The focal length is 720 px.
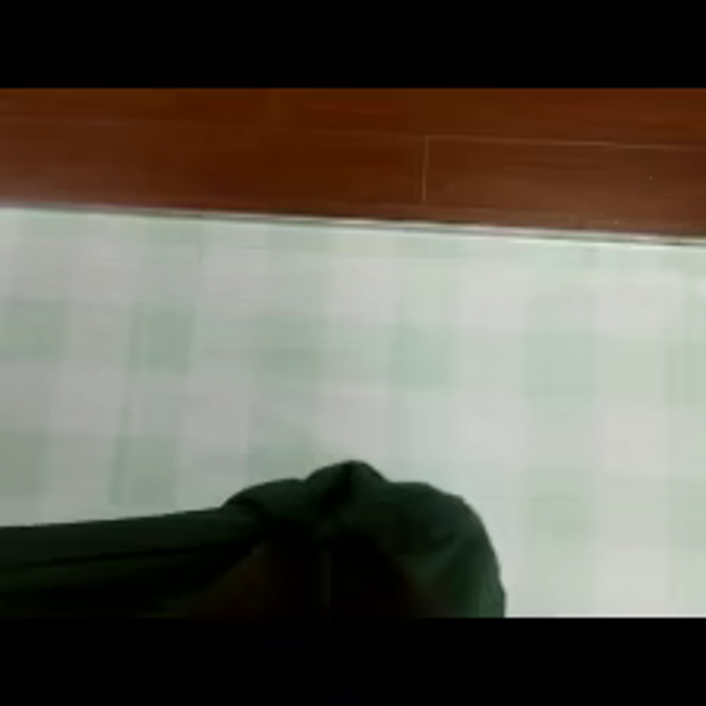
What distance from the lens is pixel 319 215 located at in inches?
18.33

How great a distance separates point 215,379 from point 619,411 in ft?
0.794

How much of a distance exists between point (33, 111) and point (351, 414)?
11.76 inches

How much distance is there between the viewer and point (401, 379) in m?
0.440

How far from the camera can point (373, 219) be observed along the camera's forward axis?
0.463 meters

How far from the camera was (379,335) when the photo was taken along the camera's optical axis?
44.6cm

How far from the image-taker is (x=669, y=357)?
0.430 m

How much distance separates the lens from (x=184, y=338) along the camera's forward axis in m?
0.456

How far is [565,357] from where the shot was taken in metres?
0.433

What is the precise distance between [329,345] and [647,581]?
0.741 feet

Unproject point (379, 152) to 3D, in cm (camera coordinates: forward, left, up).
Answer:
(47.2, -4.8, 15.6)

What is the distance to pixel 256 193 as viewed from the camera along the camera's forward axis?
47.1 centimetres

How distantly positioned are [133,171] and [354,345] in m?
0.189

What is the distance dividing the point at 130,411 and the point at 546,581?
0.873ft

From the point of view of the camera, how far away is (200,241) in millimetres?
468

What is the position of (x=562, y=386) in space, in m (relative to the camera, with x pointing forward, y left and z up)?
(0.430, -0.152, 0.004)

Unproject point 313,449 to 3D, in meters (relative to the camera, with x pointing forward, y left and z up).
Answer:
(0.438, -0.004, -0.035)

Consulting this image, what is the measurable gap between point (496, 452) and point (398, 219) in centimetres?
16.0
